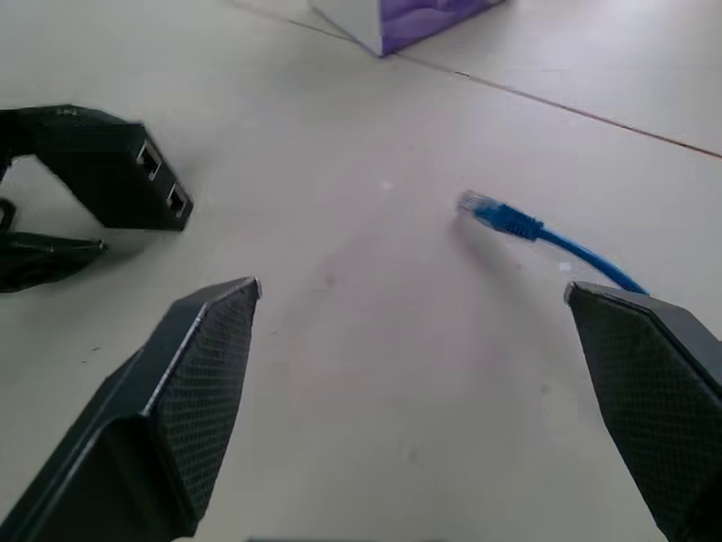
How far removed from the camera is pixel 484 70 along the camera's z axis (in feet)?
0.88

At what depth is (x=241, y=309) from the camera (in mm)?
92

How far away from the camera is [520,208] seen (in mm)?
197

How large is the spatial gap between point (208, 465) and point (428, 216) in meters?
0.15

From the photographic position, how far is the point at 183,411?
6.4 centimetres

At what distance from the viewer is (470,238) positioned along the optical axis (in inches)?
7.44

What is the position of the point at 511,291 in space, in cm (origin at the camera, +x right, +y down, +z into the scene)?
(6.1, 0.8, 17.2)

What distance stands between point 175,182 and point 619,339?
192 mm

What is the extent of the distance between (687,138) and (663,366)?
0.669ft

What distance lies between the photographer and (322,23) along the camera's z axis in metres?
0.32

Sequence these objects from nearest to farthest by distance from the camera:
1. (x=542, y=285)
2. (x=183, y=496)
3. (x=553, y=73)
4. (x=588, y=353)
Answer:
(x=183, y=496), (x=588, y=353), (x=542, y=285), (x=553, y=73)

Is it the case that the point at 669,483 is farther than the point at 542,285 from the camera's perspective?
No

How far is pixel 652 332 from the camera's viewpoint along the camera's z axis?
2.83 inches

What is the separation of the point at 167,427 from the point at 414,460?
0.309 ft

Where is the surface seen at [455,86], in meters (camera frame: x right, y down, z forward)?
(0.058, -0.106, 0.256)

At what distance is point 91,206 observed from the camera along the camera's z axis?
208mm

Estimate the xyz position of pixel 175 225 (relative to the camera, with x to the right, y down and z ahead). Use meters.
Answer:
(-0.085, -0.021, 0.210)

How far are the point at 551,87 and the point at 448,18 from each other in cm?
9.8

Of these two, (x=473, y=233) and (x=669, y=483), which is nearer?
(x=669, y=483)

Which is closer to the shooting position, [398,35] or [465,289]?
[465,289]

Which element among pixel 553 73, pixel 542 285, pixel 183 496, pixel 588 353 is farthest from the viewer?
pixel 553 73

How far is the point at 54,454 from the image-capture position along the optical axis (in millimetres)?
54

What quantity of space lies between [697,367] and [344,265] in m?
0.14
